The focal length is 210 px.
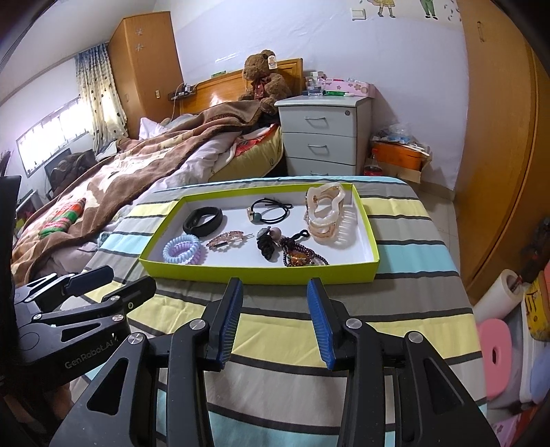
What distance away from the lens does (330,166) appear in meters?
0.980

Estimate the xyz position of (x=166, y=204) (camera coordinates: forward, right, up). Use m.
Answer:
(0.394, -0.221, 0.054)

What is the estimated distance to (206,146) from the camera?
0.793 m

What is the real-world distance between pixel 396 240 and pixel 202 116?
133.3 cm

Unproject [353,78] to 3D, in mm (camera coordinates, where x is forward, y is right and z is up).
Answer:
(976, 485, 932)

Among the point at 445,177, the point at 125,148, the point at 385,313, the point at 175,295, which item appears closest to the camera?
the point at 385,313

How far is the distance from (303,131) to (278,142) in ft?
0.514

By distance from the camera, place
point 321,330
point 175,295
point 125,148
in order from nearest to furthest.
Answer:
point 321,330 < point 175,295 < point 125,148

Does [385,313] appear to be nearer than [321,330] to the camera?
No

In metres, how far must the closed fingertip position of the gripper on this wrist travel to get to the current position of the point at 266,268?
0.066

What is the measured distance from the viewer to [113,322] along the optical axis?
0.081m

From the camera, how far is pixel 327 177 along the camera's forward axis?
37.1 centimetres

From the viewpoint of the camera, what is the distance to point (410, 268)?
0.198 m

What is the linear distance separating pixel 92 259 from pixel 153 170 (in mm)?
619

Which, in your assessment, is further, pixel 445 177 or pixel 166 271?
pixel 445 177

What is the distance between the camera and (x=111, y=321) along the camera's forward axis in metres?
0.081

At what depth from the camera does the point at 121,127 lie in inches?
74.91

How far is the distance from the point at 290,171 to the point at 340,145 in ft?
1.086

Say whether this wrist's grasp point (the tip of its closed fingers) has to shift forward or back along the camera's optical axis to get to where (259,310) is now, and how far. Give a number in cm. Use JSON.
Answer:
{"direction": "forward", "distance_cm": 6.6}

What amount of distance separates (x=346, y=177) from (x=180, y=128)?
1.272 meters

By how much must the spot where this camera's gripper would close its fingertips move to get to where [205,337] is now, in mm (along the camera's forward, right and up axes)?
(-55, -28, -6)

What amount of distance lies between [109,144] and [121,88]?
2.311 feet

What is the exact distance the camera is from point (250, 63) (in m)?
0.950

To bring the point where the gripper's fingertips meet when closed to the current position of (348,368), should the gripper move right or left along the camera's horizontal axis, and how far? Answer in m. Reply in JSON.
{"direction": "right", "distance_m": 0.028}

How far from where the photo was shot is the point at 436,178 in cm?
103.8

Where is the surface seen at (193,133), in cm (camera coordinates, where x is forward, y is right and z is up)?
(101.1, -44.1, 53.2)

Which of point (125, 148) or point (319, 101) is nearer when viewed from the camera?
point (319, 101)
